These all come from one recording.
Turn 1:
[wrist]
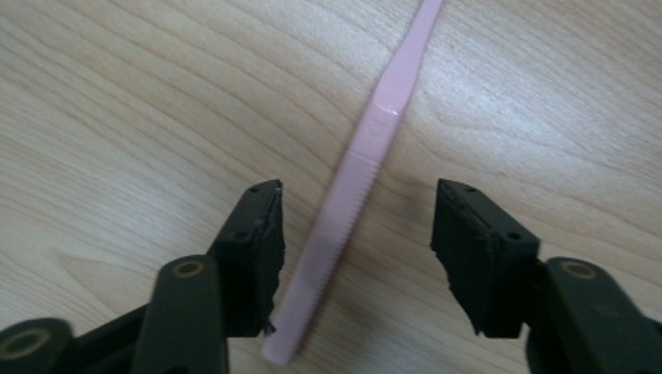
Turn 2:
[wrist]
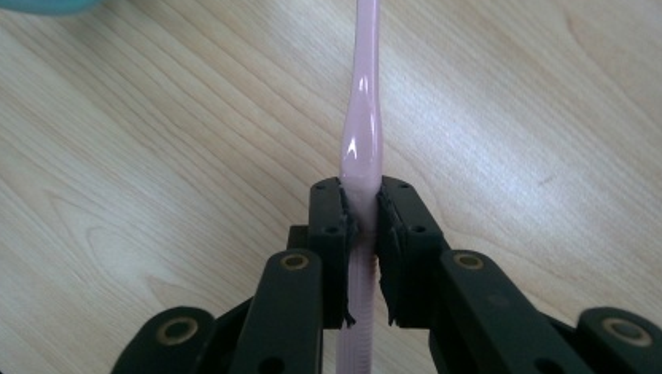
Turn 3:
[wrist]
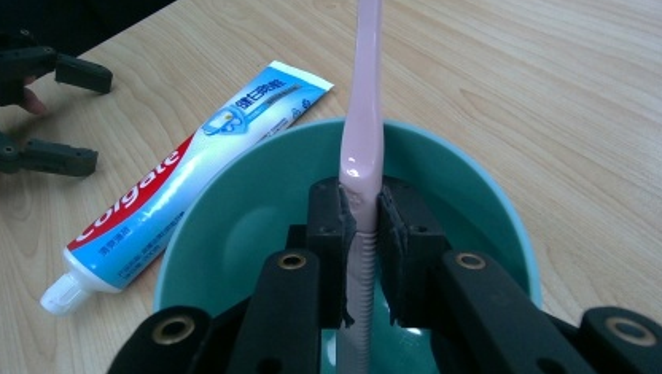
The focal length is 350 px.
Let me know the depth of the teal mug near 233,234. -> The camera is 11.3 centimeters from the teal mug near 233,234.
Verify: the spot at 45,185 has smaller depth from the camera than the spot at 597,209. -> no
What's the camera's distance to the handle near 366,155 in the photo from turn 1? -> Looks like 12.3 centimeters.
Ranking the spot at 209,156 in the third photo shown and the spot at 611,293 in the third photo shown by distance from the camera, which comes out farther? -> It would be the spot at 209,156 in the third photo shown.
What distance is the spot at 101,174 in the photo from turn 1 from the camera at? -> About 13.5 centimeters from the camera.
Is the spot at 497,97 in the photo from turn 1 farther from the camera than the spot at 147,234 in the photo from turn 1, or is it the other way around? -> Farther: the spot at 147,234 in the photo from turn 1
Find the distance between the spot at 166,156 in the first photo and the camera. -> The spot at 166,156 in the first photo sits about 13.1 centimeters away.
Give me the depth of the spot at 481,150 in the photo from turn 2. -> 16.9 centimeters or so.
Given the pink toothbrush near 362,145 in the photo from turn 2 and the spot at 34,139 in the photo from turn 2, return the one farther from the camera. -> The spot at 34,139 in the photo from turn 2 is the more distant one.
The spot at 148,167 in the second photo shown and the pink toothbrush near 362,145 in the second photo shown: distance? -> The distance is about 14.1 centimeters.
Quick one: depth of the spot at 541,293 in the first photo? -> Around 6.5 centimeters.
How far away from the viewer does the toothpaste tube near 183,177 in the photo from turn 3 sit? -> 20.2 centimeters from the camera.
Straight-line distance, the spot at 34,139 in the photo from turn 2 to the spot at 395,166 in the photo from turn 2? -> About 19.7 centimeters apart.
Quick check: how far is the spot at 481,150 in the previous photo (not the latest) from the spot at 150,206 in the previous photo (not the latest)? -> Roughly 17.3 centimeters.
